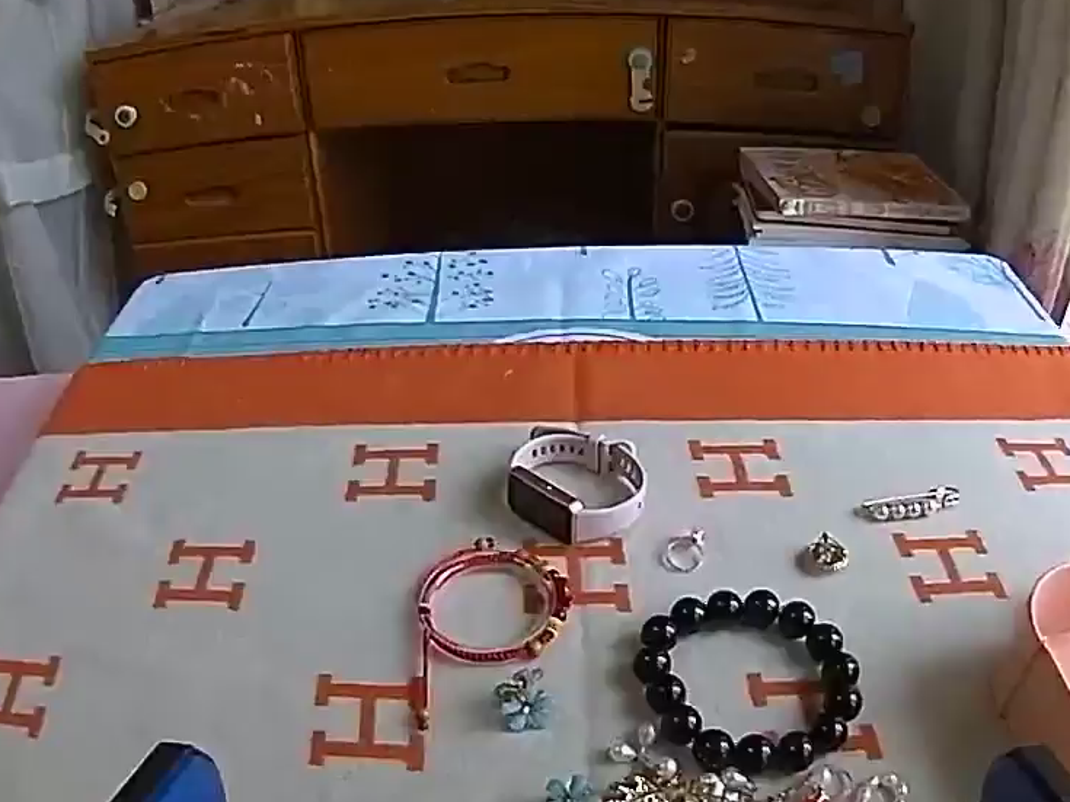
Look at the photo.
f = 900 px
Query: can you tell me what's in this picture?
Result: a patterned tablecloth holds a beaded bracelet, a braided red bracelet, a watch, a ring and other small jewelry, with an old wooden desk and some stacked books behind it.
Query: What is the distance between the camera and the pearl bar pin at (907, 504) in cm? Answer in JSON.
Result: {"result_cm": 42.4}
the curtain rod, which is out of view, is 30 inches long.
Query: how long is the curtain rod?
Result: the curtain rod is 30 inches long.
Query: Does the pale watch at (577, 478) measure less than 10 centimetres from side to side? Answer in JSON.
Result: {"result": true}
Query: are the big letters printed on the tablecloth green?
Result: no, they're orange
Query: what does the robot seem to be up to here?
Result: it looks like it's picking up or sorting jewelry and small accessories on a table.
